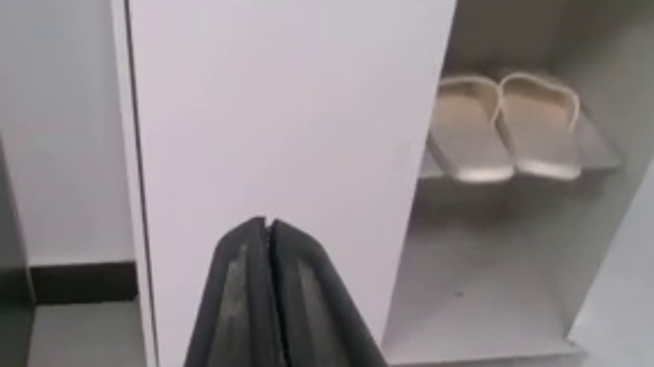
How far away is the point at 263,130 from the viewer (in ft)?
1.958

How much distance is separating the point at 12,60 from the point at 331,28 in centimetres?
41.3

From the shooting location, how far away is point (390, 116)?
24.18 inches

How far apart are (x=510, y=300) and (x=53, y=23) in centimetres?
59.0

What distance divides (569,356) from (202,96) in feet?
1.683

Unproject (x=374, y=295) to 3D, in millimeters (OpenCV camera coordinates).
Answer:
(44, 109, 722)

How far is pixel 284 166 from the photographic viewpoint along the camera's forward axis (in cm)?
62.1

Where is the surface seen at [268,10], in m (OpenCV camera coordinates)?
(-0.044, -0.121, 0.542)

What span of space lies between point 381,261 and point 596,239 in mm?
237

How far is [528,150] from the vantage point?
0.730 metres

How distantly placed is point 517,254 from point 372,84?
41.9cm

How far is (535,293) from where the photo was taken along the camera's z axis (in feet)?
2.906

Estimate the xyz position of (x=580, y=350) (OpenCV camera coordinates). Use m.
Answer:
(0.267, 0.180, 0.824)

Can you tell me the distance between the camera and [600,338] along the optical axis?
2.657ft

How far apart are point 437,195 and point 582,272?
226mm

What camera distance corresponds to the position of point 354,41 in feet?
1.871

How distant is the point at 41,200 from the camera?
893 millimetres

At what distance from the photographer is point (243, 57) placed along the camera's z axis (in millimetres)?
558
